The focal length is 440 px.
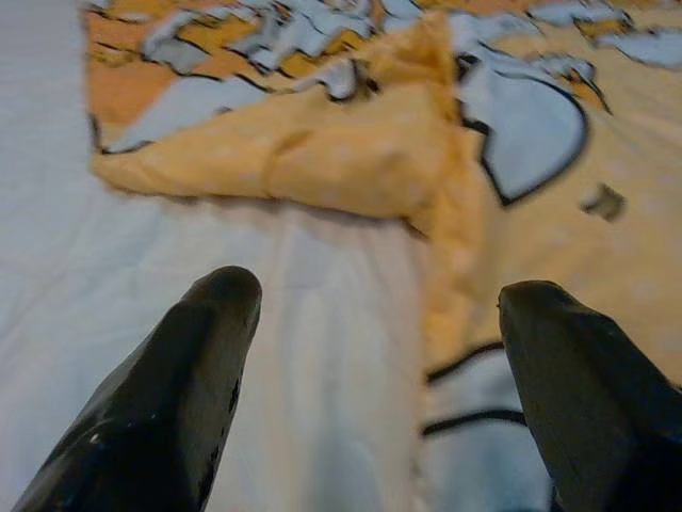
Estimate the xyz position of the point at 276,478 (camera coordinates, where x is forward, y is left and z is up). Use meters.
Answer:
(0.190, 0.029, -0.096)

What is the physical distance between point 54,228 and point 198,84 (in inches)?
7.59

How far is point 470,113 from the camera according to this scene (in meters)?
0.229

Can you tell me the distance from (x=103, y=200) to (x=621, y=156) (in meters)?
0.322

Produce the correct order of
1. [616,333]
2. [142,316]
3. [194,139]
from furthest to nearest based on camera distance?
1. [194,139]
2. [142,316]
3. [616,333]

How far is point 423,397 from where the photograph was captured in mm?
191

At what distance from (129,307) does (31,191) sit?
0.152 meters

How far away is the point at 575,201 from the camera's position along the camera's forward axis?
217 mm

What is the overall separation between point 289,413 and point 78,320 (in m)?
0.123

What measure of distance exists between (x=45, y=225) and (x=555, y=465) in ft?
1.031

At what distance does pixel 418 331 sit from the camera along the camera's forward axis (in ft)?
0.685

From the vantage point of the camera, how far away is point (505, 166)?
0.723ft

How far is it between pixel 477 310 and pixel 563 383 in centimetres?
12.7

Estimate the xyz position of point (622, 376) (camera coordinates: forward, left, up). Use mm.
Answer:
(63, -41, -17)

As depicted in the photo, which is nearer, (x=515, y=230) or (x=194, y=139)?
(x=515, y=230)

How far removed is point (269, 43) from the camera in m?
0.471

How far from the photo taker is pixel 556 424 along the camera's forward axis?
0.077m

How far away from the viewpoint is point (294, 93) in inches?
12.33

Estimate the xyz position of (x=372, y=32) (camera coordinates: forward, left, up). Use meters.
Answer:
(0.492, -0.033, 0.256)

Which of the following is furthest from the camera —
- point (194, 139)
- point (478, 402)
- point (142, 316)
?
point (194, 139)

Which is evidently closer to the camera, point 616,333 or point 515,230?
point 616,333

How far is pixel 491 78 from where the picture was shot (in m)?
0.254
